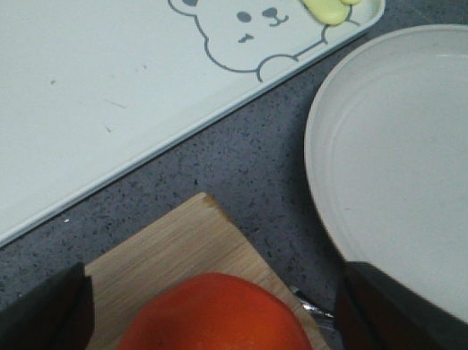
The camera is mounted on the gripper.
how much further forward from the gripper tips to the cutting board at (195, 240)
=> 7.7 centimetres
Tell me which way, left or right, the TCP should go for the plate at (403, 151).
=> right
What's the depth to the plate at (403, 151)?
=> 24.0 centimetres
